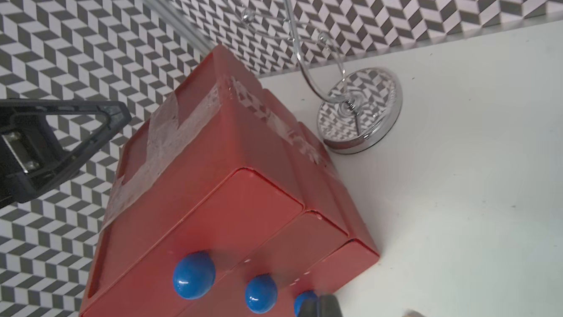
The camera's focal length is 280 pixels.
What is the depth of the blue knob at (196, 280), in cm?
20.5
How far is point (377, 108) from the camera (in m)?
0.431
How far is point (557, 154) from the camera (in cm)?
28.4
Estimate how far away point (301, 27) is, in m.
0.572
